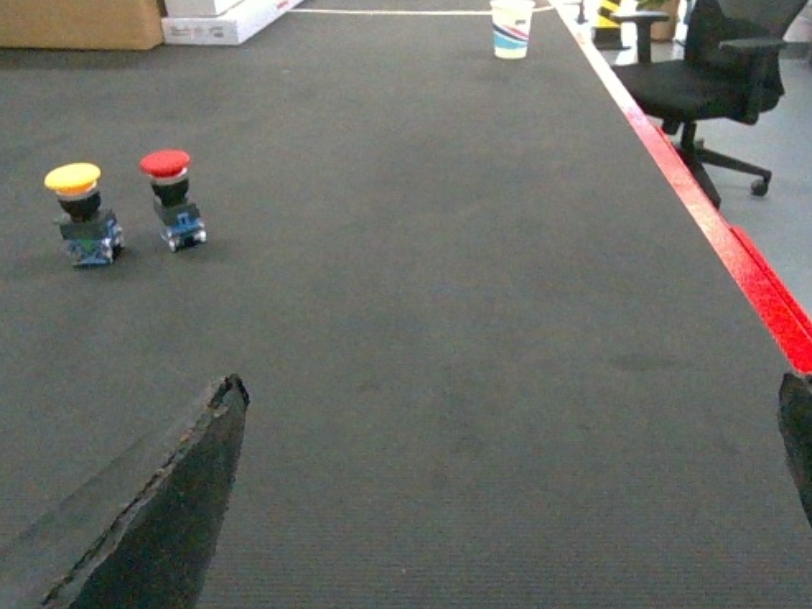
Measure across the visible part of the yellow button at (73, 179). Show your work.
Physical size ≈ 4.0 cm
Edge pixels: (45, 179), (98, 179)
Size in the image = 98 − 45 = 53 px
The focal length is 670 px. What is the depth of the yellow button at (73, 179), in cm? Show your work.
Depth = focal length × physical size ÷ size in the image = 670 × 4.0 ÷ 53 = 50.6 cm
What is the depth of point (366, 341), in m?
0.46
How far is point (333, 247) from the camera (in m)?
0.57
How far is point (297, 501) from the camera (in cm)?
34.9
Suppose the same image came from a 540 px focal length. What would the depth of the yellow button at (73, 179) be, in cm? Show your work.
Depth = focal length × physical size ÷ size in the image = 540 × 4.0 ÷ 53 = 40.8 cm
